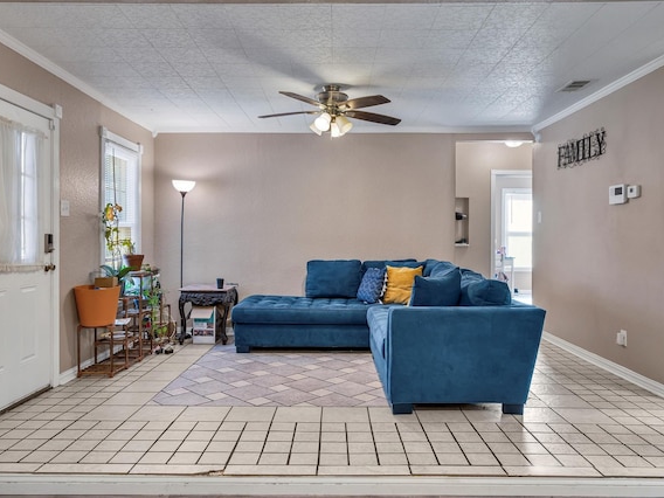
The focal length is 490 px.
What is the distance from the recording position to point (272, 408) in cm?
334

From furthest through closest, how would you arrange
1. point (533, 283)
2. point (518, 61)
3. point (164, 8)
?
point (533, 283), point (518, 61), point (164, 8)

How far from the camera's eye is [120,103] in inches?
193

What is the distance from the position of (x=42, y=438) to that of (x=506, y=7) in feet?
12.2

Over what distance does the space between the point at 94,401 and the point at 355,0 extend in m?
3.15

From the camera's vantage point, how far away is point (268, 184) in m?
6.13

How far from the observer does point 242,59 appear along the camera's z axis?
12.1 feet

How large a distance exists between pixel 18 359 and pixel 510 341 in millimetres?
3386

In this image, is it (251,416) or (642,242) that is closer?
(251,416)

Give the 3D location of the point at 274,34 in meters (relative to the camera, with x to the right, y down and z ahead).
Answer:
(-0.39, -1.43, 3.23)

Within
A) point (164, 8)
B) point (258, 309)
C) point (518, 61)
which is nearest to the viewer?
point (164, 8)

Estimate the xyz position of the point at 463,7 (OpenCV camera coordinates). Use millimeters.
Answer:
(771, -1417, 2855)

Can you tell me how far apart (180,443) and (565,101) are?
4.59m

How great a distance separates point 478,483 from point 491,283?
53.7 inches

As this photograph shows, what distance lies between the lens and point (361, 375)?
4.17 meters

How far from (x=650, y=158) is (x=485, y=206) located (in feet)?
12.9

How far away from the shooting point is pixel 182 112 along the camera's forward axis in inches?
209

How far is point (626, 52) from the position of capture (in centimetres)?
353

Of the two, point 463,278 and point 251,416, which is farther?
point 463,278

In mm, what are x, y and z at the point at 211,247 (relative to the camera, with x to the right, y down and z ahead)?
(-1532, -22, 6137)

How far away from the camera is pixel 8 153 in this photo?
3.30m

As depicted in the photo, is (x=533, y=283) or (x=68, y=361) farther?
(x=533, y=283)

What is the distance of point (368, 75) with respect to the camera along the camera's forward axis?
4.08 m
